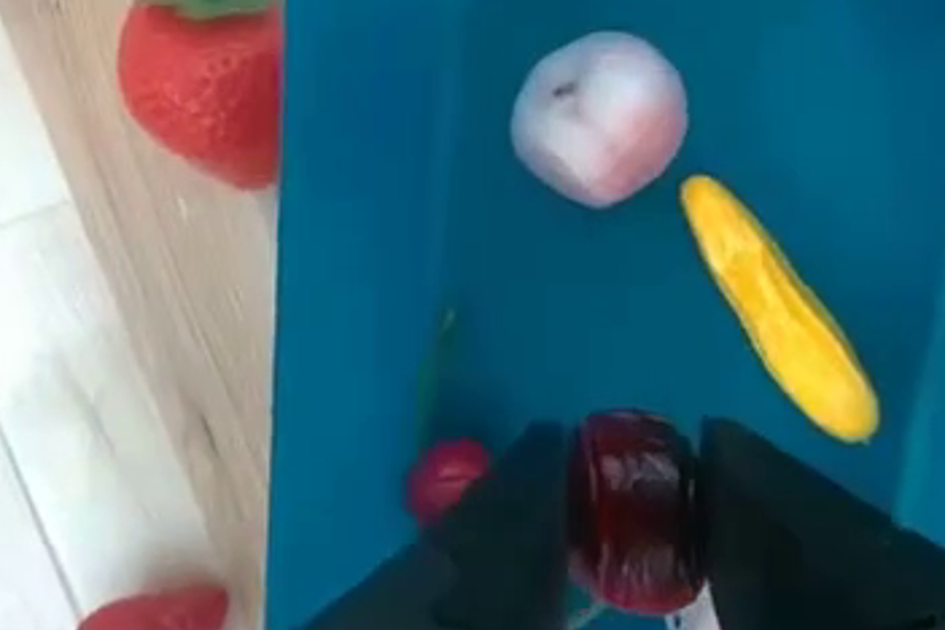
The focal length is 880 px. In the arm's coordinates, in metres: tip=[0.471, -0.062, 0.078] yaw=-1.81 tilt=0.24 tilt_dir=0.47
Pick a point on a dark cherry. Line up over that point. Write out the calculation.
Dark cherry: pixel (634, 523)
Spot straight below the gripper: (633, 450)
Offset right in the image ≈ 0.001 m
Offset up in the image ≈ -0.005 m
Image right, in the arm's axes = (cos(yaw), sin(yaw)) = (cos(-1.81), sin(-1.81)) = (-0.237, -0.972)
Image up, in the arm's axes = (-sin(yaw), cos(yaw)) = (0.972, -0.237)
Move = offset right × image right + offset up × image up = 0.001 × (-0.237, -0.972) + (-0.005) × (0.972, -0.237) = (-0.005, 0.000) m
Target = tip + move = (0.471, -0.062) + (-0.005, 0.000) = (0.466, -0.062) m
Length of the move = √((-0.005)² + 0.000²) = 0.005 m
Lined up to begin with (within 0.02 m)? 0.005 < 0.02, so yes
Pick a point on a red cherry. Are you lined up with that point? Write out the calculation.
Red cherry: pixel (453, 461)
Spot straight below the gripper: (633, 450)
Offset right in the image ≈ -0.042 m
Offset up in the image ≈ -0.030 m
Image right, in the arm's axes = (cos(yaw), sin(yaw)) = (cos(-1.81), sin(-1.81)) = (-0.237, -0.972)
Image up, in the arm's axes = (-sin(yaw), cos(yaw)) = (0.972, -0.237)
Move = offset right × image right + offset up × image up = -0.042 × (-0.237, -0.972) + (-0.030) × (0.972, -0.237) = (-0.019, 0.048) m
Target = tip + move = (0.471, -0.062) + (-0.019, 0.048) = (0.452, -0.014) m
Length of the move = √((-0.019)² + 0.048²) = 0.052 m
Lined up (within 0.02 m)? 0.052 ≥ 0.02, so no
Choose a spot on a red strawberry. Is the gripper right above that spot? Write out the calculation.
Red strawberry: pixel (179, 615)
Spot straight below the gripper: (633, 450)
Offset right in the image ≈ -0.110 m
Offset up in the image ≈ -0.073 m
Image right, in the arm's axes = (cos(yaw), sin(yaw)) = (cos(-1.81), sin(-1.81)) = (-0.237, -0.972)
Image up, in the arm's axes = (-sin(yaw), cos(yaw)) = (0.972, -0.237)
Move = offset right × image right + offset up × image up = -0.110 × (-0.237, -0.972) + (-0.073) × (0.972, -0.237) = (-0.045, 0.124) m
Target = tip + move = (0.471, -0.062) + (-0.045, 0.124) = (0.426, 0.062) m
Length of the move = √((-0.045)² + 0.124²) = 0.132 m
Lined up (within 0.02 m)? 0.132 ≥ 0.02, so no
